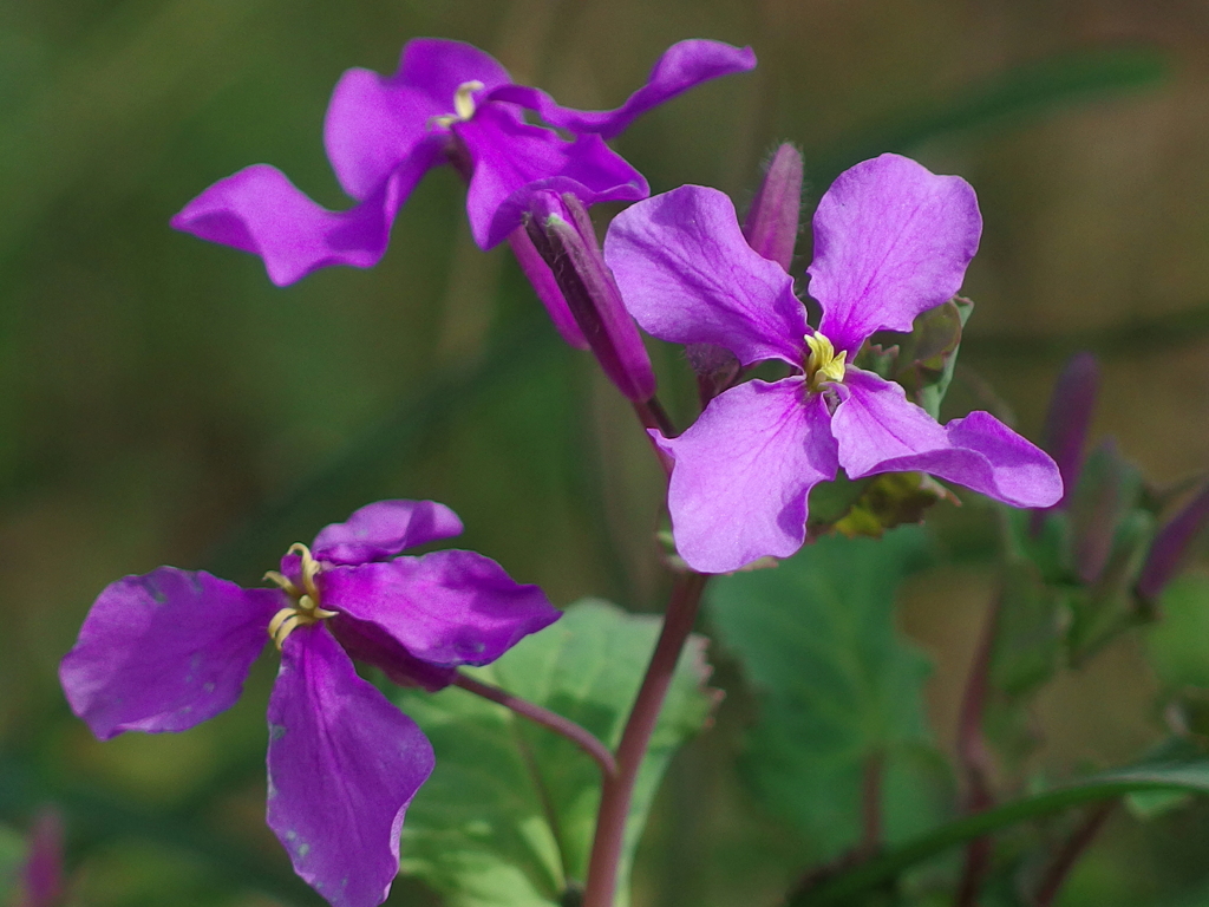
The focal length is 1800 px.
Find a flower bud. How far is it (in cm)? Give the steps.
Pixel: (592, 292)
Edge pixels: (541, 193), (642, 400)
Apparent span = √((642 − 541)² + (400 − 193)²) = 230 px
Actual span ≈ 1.5 cm
Distance from the camera = focal length × actual span ÷ apparent span = 1800 × 1.5 ÷ 230 = 11.7 cm
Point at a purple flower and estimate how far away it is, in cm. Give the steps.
Pixel: (433, 136)
Edge pixels: (177, 228), (752, 63)
Apparent span = √((752 − 177)² + (228 − 63)²) = 598 px
Actual span ≈ 4.2 cm
Distance from the camera = focal length × actual span ÷ apparent span = 1800 × 4.2 ÷ 598 = 12.6 cm
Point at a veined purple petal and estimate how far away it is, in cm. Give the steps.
Pixel: (300, 217)
Edge pixels: (171, 224), (404, 201)
Apparent span = √((404 − 171)² + (224 − 201)²) = 234 px
Actual span ≈ 1.6 cm
Distance from the camera = focal length × actual span ÷ apparent span = 1800 × 1.6 ÷ 234 = 12.3 cm
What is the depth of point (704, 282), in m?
0.111
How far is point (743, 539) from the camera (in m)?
0.103
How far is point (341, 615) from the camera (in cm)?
11.4
